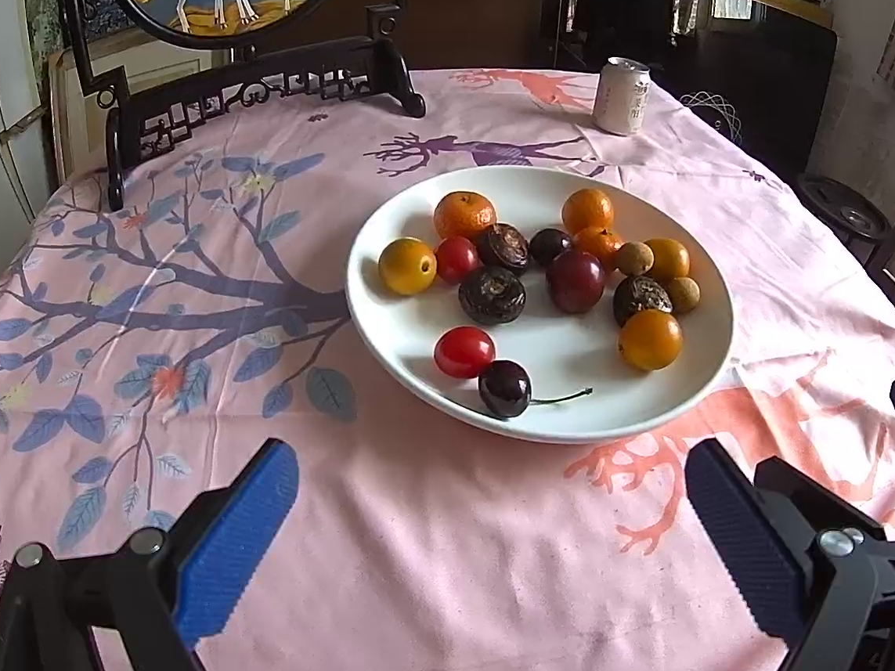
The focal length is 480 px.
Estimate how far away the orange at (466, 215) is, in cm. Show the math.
Real span ≈ 4.4 cm
Edges: (434, 215), (496, 215)
Span in pixels = 496 - 434 = 62 px
Distance from the camera = focal length * real span / span in pixels = 480 * 4.4 / 62 = 34.1 cm
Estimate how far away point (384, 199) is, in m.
0.39
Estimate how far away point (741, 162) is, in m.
0.52
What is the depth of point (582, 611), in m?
0.18
